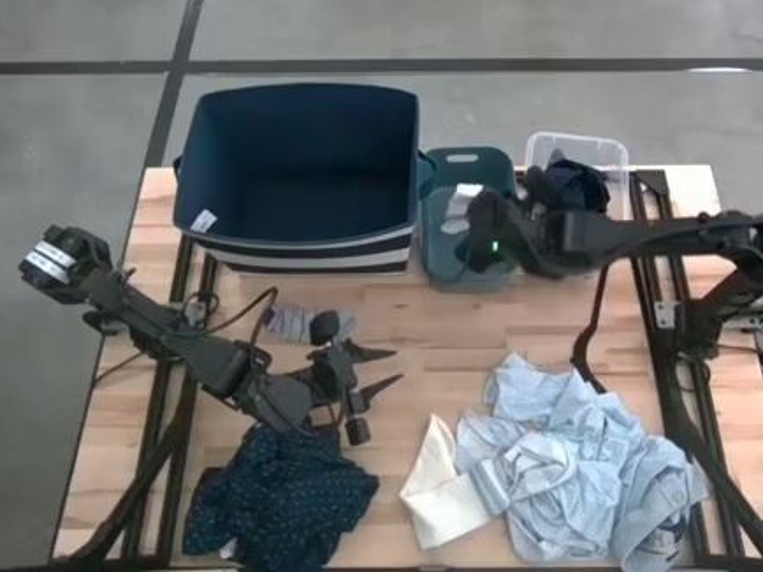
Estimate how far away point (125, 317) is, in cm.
66.8
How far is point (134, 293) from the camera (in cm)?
67.5
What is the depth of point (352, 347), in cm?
76.4
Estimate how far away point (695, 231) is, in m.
0.679
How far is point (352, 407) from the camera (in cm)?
75.0
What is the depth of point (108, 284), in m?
0.661
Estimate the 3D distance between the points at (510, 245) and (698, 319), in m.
0.363
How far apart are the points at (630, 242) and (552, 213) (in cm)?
10.9
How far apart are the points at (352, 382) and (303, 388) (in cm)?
7.5
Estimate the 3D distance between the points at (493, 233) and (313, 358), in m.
0.284
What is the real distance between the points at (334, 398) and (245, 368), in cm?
12.2
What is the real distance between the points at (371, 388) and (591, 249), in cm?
34.4
